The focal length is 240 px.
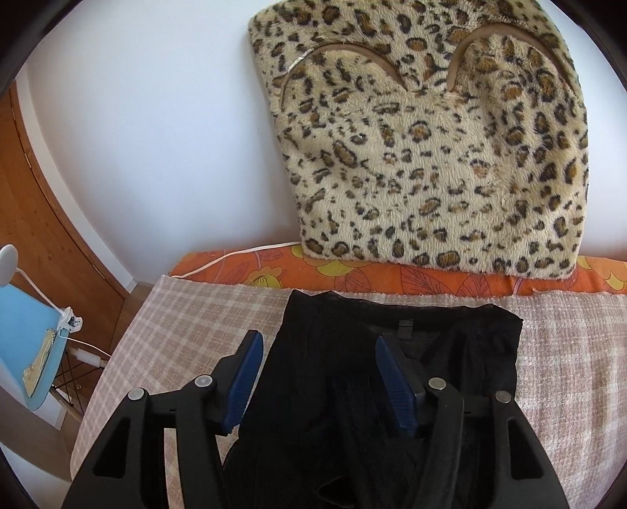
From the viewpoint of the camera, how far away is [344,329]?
217 millimetres

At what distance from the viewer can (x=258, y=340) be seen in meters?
0.106

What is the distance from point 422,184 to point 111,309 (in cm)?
161.8

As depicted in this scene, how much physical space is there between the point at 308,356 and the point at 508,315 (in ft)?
0.596

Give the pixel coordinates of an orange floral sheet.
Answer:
(352,274)

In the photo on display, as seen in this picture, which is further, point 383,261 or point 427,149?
point 383,261

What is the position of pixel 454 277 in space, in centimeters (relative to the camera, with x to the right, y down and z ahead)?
(14.8, 0.4, 22.8)

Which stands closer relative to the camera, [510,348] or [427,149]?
[510,348]

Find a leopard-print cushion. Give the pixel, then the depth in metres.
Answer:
[431, 156], 0.193 metres

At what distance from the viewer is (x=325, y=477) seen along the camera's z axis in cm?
12.2

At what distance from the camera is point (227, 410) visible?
6.5cm

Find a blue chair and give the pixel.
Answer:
[23, 345]

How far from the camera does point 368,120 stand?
20.2 centimetres

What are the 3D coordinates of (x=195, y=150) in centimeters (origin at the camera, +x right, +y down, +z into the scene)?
(-22.7, -23.0, 36.9)

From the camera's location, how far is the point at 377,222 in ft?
0.827

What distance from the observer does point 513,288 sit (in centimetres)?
19.0

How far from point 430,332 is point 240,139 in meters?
0.370

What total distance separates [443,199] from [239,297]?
0.906 feet

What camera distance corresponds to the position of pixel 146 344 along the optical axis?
31.7cm

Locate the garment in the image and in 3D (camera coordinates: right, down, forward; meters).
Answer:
[450, 336], at (0.106, 0.050, 0.166)

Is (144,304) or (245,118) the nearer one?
(245,118)
